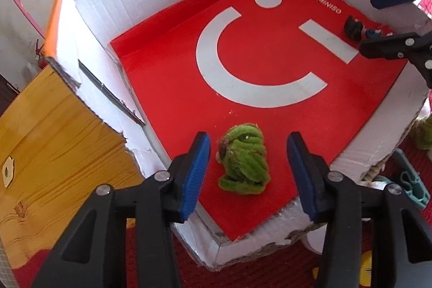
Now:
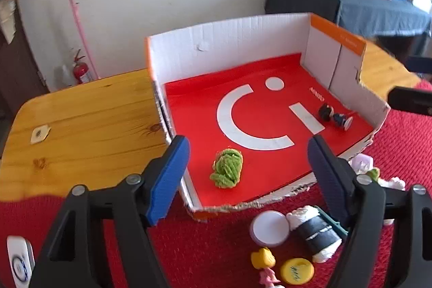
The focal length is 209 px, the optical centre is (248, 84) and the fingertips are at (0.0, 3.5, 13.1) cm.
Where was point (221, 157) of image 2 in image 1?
[228, 148]
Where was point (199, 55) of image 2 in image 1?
out of view
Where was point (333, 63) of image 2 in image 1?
out of view
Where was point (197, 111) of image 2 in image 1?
[169, 65]
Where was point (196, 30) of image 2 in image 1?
out of view
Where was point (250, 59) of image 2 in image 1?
out of view
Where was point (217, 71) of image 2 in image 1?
out of view
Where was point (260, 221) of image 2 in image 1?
[316, 232]
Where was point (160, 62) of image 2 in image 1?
[93, 14]
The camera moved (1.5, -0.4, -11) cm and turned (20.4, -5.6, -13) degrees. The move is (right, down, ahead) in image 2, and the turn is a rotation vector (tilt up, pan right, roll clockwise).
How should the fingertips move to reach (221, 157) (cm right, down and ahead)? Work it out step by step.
In image 1: (228, 148)
Lens distortion: small
Corrected for the turn = (228, 148) rotated by (-20.4, 5.6, 13) degrees = (221, 237)
Parallax in y = 237 − 157 = 80 px
Pixels from centre = 237 − 84 = 153 px
Depth = (focal length × move down − pixels from centre × move ahead) / parallax = (209 × (-0.4) − 153 × (-11)) / 80 = (-83.6 − (-1683)) / 80 = 1599.4 / 80 = 20.0 cm
Right of the camera ≈ -2.7 cm
Down from the camera ≈ 7.3 cm
Offset = (right, down, depth) − fingertips = (-2.7, 7.3, 20.0) − (0.0, 3.5, 13.1) = (-2.7, 3.8, 6.9) cm
Between the fingers? no
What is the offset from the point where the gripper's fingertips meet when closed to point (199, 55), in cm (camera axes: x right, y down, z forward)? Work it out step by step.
In image 1: out of view, so can't triangulate
Depth by eye ≈ 30.7 cm
Right of the camera ≈ -7.4 cm
Down from the camera ≈ -4.3 cm
Offset = (right, down, depth) − fingertips = (-7.4, -4.3, 30.7) − (0.0, 3.5, 13.1) = (-7.4, -7.8, 17.6) cm
Between the fingers? no
